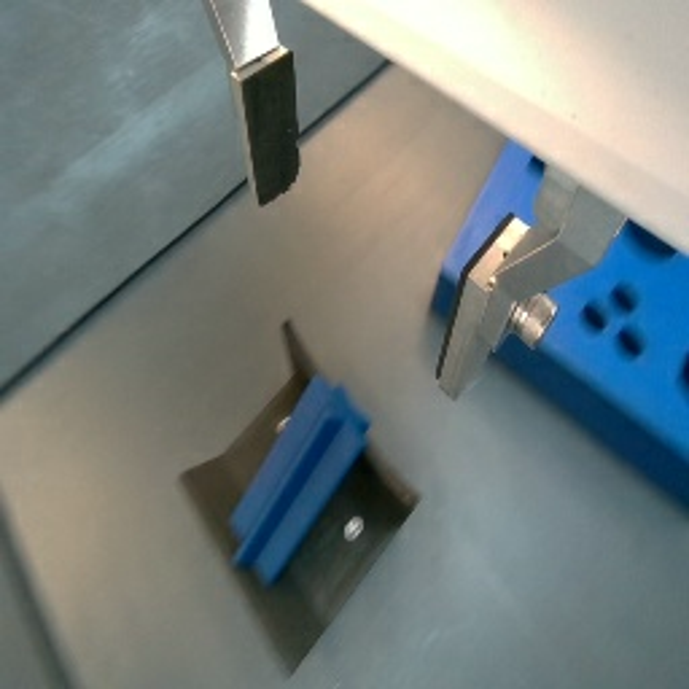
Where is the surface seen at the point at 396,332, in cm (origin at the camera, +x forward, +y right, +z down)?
(35.6, 5.1, -0.7)

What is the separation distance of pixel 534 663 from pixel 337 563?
139mm

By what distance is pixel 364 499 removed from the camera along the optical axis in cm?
30.6

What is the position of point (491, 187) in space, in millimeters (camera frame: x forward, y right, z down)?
(341, 126, -96)

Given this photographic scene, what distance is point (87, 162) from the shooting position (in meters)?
0.344

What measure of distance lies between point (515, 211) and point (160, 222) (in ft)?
0.995

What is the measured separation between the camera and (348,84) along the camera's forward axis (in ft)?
1.437

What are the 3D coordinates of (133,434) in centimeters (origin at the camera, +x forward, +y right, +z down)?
(33.1, -16.1, 5.4)

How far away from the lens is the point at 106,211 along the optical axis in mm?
354

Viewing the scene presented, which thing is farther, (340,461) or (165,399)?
(165,399)

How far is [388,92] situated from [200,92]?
193 millimetres

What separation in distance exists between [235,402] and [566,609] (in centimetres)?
26.6

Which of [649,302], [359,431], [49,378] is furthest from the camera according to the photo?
[49,378]

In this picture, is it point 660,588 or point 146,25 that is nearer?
point 660,588

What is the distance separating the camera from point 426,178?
40.8 centimetres

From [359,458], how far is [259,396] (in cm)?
9.1

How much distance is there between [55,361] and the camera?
352 mm

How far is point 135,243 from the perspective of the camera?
0.368 metres

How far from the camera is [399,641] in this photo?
0.929 ft

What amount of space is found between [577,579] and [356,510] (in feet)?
0.523

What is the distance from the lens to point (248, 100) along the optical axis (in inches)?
5.29

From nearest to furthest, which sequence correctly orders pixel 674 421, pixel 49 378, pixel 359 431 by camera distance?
1. pixel 359 431
2. pixel 674 421
3. pixel 49 378
